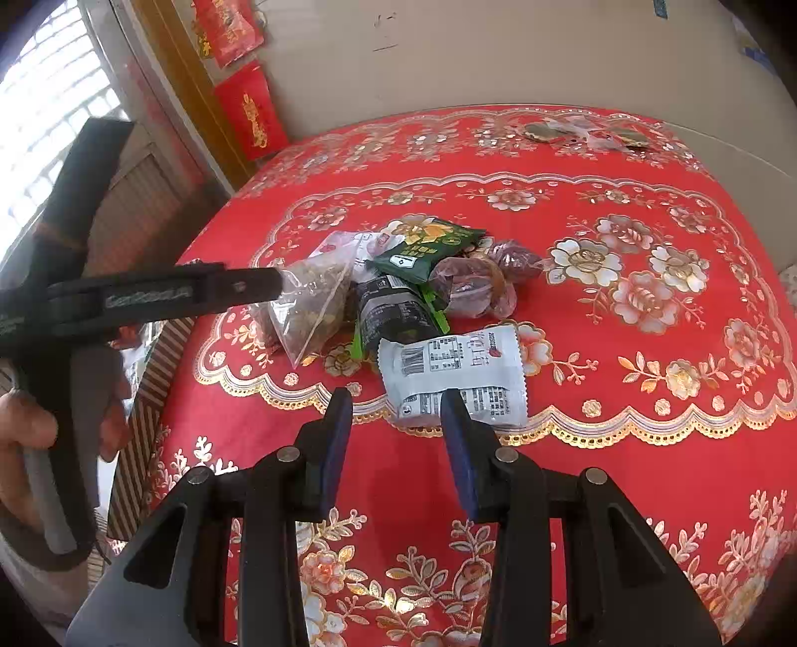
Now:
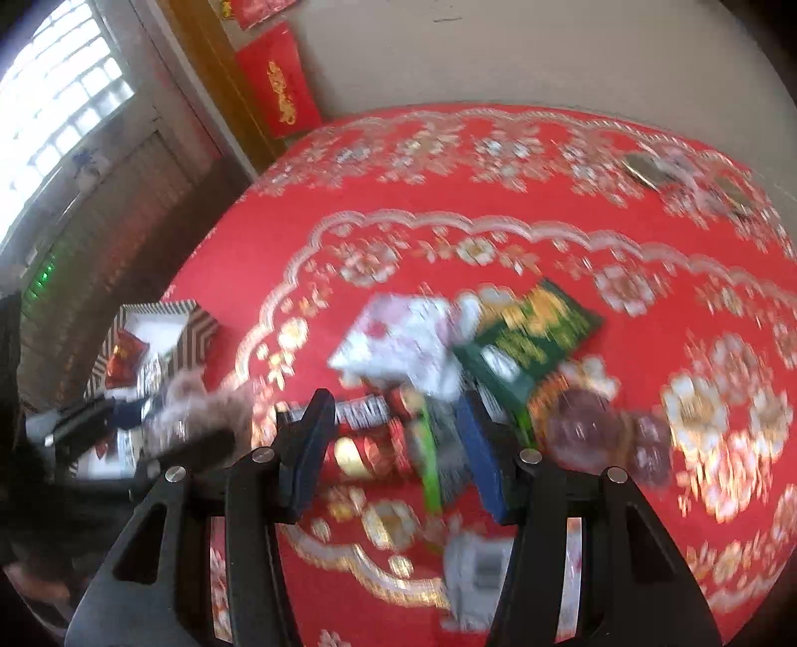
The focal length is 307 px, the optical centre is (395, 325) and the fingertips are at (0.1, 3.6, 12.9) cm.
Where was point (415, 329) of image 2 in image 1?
[355, 246]
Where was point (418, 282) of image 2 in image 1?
[360, 221]
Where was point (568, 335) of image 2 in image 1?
[454, 239]
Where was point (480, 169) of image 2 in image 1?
[408, 154]
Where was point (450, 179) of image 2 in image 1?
[385, 163]
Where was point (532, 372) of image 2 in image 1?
[429, 259]
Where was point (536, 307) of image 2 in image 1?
[428, 232]
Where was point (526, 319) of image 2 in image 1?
[421, 238]
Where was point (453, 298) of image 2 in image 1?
[383, 225]
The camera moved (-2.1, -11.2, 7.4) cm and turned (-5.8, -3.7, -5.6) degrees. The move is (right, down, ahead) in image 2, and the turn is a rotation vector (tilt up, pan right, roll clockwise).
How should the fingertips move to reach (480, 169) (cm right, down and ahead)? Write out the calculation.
In image 1: (408, 154)
Lens distortion: too large to triangulate
Depth ~ 28.4 cm
Right of the camera ~ 9.0 cm
Down from the camera ~ -16.4 cm
Offset = (right, down, depth) - fingertips = (9.0, -16.4, 28.4) - (0.1, 3.6, 12.9) = (8.9, -20.0, 15.5) cm
Between the fingers? no
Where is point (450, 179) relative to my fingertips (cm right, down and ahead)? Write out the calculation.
In image 1: (385, 163)
Lens distortion: too large to triangulate
Depth ~ 28.6 cm
Right of the camera ~ 5.6 cm
Down from the camera ~ -15.0 cm
Offset = (right, down, depth) - fingertips = (5.6, -15.0, 28.6) - (0.1, 3.6, 12.9) = (5.5, -18.6, 15.7) cm
Between the fingers? no
